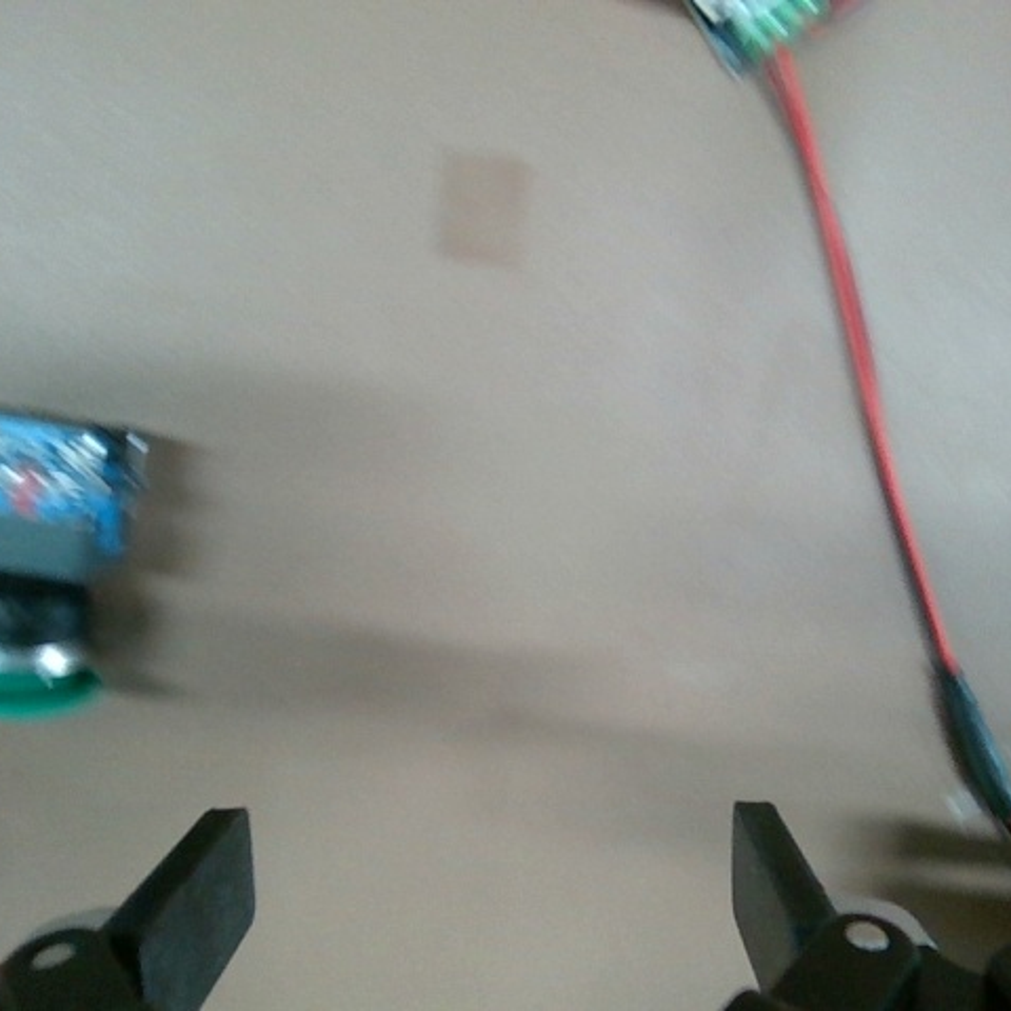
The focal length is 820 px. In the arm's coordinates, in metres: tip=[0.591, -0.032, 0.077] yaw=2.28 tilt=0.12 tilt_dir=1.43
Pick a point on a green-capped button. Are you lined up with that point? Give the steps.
Green-capped button: pixel (26, 569)
Spot straight below the gripper: (491, 668)
Error right in the image ≈ -0.118 m
Error up in the image ≈ 0.042 m
Image right, in the arm's axes = (cos(yaw), sin(yaw)) = (cos(2.28), sin(2.28)) = (-0.651, 0.759)
Image up, in the arm's axes = (-sin(yaw), cos(yaw)) = (-0.759, -0.651)
Move = error right × image right + error up × image up = -0.118 × (-0.651, 0.759) + 0.042 × (-0.759, -0.651) = (0.045, -0.117) m
New position = tip + move = (0.591, -0.032) + (0.045, -0.117) = (0.636, -0.149) m
Distance to move = √(0.045² + (-0.117)²) = 0.125 m
Lined up (within 0.02 m)? 0.125 ≥ 0.02, so no
